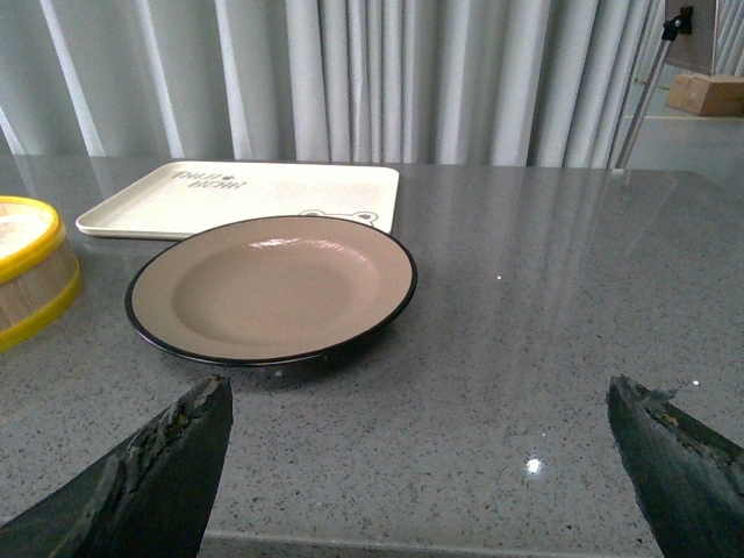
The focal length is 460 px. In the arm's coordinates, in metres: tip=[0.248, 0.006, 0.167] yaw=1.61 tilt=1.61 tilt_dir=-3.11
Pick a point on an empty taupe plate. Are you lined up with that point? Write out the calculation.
Empty taupe plate: at (384, 250)
Spot straight below the gripper: below the picture
Offset right in the picture ≈ 0.000 m
Offset up in the picture ≈ 0.304 m
Picture right, in the arm's axes = (cos(yaw), sin(yaw)) = (cos(1.61), sin(1.61)) = (-0.039, 0.999)
Picture up, in the arm's axes = (-sin(yaw), cos(yaw)) = (-0.999, -0.039)
Move = offset right · picture right + offset up · picture up = 0.000 · (-0.039, 0.999) + 0.304 · (-0.999, -0.039) = (-0.304, -0.012) m
Goal = tip + move = (0.248, 0.006) + (-0.304, -0.012) = (-0.056, -0.006) m
Length of the move = √((-0.304)² + (-0.012)²) = 0.304 m
Lined up (within 0.02 m)? 0.304 ≥ 0.02, so no
